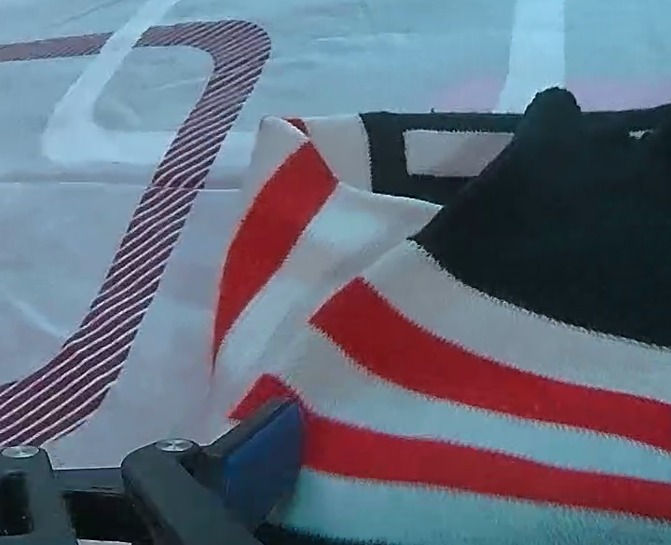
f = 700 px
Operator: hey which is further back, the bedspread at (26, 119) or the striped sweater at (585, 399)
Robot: bedspread
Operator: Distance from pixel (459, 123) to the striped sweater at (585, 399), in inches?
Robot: 5.1
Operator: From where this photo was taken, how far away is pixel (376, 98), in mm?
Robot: 297
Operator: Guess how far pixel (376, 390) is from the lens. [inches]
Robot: 7.1
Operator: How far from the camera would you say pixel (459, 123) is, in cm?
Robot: 25.7
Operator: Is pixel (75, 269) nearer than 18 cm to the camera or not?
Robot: No.
